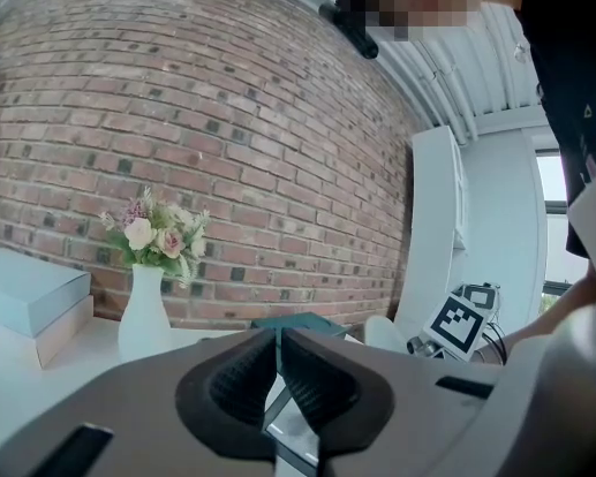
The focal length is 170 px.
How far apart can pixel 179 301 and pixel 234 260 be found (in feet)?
0.656

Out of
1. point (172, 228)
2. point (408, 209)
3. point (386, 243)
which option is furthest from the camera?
point (408, 209)

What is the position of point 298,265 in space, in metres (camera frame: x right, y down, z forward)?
(0.001, 0.098, 0.625)

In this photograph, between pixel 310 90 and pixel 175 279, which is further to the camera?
pixel 310 90

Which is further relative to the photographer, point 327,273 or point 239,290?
point 327,273

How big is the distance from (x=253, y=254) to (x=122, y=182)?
1.389ft

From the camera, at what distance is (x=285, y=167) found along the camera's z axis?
22.79 inches

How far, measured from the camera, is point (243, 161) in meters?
0.496

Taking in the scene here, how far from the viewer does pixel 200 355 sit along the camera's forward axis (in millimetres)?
61

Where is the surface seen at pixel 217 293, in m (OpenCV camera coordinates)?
(-0.237, 0.162, 0.466)

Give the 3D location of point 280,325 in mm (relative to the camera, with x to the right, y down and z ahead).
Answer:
(-43, 234, 434)

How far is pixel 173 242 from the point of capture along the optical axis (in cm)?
21.8

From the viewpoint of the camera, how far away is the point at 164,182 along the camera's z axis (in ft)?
1.231

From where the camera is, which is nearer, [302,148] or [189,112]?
[189,112]

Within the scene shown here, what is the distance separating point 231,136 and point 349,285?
770 mm

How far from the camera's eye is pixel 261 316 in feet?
1.802

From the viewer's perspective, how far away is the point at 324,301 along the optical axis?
71.0 centimetres

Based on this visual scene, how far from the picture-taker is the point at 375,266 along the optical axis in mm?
911

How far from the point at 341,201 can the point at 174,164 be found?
629 mm

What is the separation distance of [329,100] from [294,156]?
1.283 feet

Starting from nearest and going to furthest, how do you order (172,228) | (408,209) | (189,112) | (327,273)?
(172,228) → (189,112) → (327,273) → (408,209)

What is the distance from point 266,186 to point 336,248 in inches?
15.08

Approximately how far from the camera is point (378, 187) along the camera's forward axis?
2.968 feet
